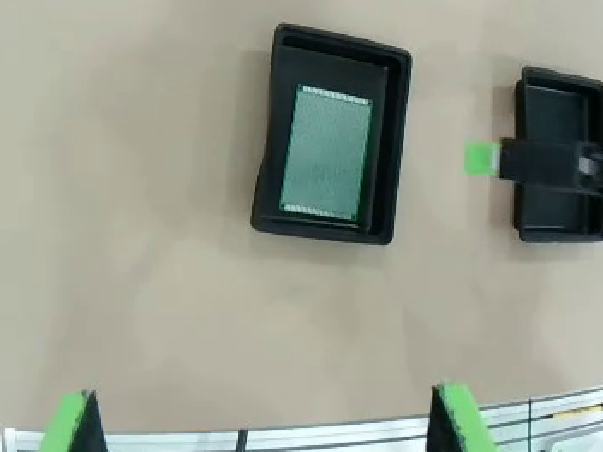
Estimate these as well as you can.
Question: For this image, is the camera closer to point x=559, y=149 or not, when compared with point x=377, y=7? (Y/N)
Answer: Y

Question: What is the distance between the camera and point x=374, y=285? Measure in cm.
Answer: Close to 61.2 cm.

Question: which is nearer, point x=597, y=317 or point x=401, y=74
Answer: Point x=401, y=74 is closest.

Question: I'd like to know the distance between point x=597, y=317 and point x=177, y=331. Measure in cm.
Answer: Approximately 51.8 cm.

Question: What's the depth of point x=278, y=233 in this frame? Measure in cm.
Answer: 54.7 cm or so.

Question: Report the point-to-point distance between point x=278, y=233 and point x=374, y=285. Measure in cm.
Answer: Looks like 12.5 cm.

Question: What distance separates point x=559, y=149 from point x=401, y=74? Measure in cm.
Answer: I get 23.3 cm.

